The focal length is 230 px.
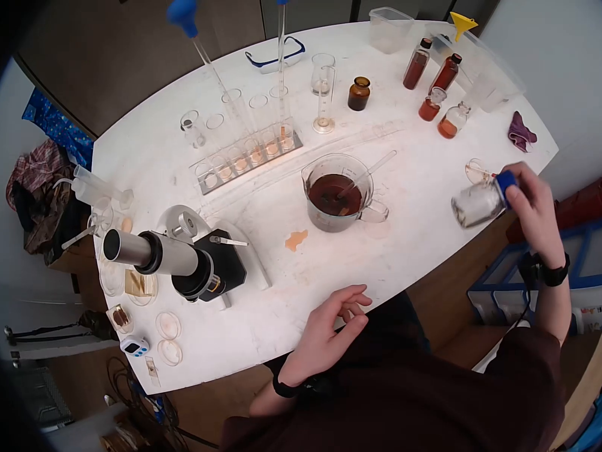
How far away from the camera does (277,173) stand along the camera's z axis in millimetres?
443

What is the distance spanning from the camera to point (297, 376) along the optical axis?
0.303 m

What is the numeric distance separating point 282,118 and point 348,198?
0.185 m

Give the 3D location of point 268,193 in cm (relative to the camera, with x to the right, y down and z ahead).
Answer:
(-6.2, -6.1, 43.5)

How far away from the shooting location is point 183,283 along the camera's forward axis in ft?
0.792

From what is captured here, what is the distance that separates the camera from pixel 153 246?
0.172 meters

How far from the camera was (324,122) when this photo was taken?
0.454 metres

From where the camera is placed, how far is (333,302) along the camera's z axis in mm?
308

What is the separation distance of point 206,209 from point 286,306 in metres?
0.243

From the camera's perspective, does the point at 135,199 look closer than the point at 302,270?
No

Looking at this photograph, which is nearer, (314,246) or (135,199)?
(314,246)

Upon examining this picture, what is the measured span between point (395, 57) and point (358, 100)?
11.75 inches

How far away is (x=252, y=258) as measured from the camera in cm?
39.2

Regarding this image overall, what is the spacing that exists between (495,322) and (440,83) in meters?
1.297

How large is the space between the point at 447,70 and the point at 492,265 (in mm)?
1239

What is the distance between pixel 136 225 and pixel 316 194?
1.393 feet

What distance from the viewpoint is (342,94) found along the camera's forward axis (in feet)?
1.592

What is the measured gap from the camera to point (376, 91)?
492 millimetres

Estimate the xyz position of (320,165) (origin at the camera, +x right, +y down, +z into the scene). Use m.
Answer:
(0.028, -0.090, 0.336)

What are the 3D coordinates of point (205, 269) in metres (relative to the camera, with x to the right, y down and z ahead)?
(-0.110, 0.049, 0.245)
